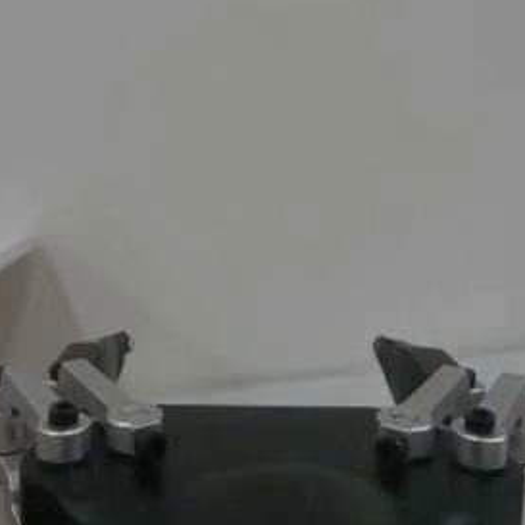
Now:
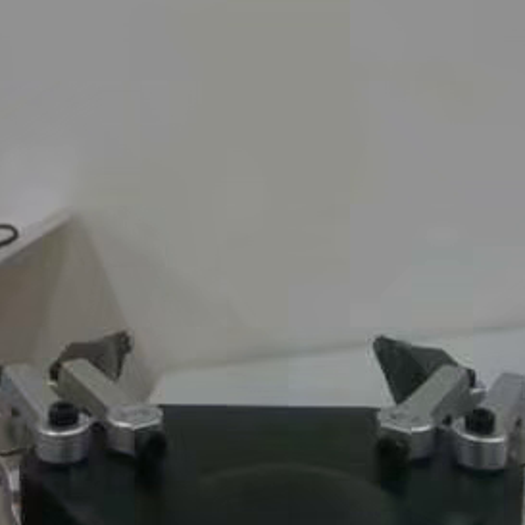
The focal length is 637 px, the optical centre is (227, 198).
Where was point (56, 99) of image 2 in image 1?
[23, 129]
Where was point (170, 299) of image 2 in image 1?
[134, 328]
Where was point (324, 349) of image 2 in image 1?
[285, 377]
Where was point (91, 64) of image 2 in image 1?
[58, 95]
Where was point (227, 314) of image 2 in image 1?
[191, 343]
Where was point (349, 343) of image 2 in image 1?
[309, 372]
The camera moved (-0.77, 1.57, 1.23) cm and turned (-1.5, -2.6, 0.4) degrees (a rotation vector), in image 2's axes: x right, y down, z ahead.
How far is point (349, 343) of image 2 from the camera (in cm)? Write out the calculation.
In image 1: (309, 372)
Lens distortion: small
With the camera's turn undone = (309, 372) rotated by (1.5, 2.6, -0.4) degrees = (339, 355)
Shift in y = 355 - 343 = 12 px
Pixels from centre = 355 - 198 = 157 px
Depth = (focal length * move down - pixels from centre * move ahead) / shift = (637 * 1.57 - 157 * 1.23) / 12 = (1000.09 - 193.11) / 12 = 806.98 / 12 = 67.2 cm
